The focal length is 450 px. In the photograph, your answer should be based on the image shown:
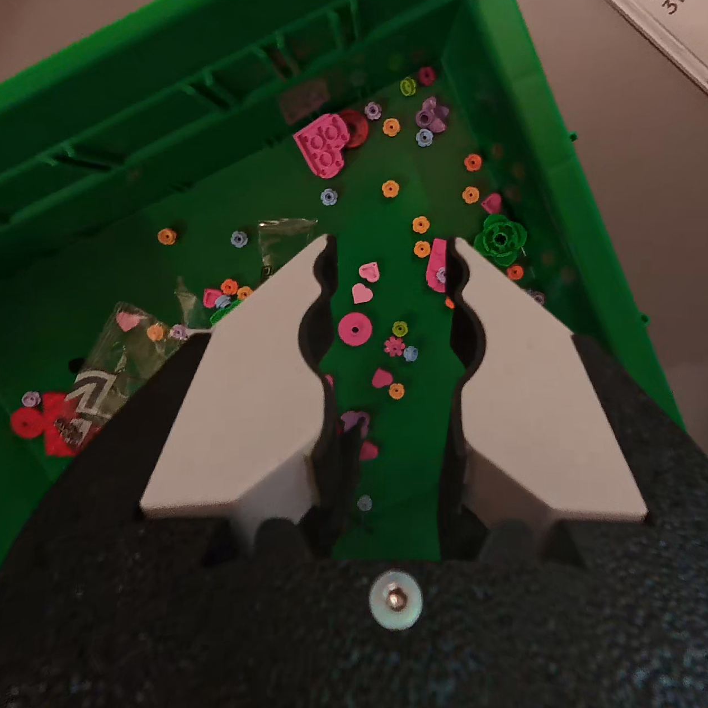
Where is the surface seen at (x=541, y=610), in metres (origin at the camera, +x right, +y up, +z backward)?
(0.021, -0.027, -0.052)

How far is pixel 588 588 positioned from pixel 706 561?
0.02 meters

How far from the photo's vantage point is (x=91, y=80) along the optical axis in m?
0.11

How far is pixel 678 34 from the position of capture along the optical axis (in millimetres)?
165

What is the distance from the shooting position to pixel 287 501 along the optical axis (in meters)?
0.07

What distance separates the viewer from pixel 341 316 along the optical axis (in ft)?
0.71

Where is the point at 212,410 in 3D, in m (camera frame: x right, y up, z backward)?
(-0.023, -0.008, -0.081)

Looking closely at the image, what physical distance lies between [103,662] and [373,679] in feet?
0.09

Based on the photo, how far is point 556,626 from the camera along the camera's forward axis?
0.05 metres

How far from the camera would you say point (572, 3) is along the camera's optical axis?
0.549 feet

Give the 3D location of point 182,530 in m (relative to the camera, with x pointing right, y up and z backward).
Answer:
(-0.022, -0.022, -0.066)

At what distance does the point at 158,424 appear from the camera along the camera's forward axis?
0.261ft

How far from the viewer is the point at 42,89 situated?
105 mm

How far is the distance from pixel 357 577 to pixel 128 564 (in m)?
0.03

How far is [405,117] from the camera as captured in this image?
0.610 ft
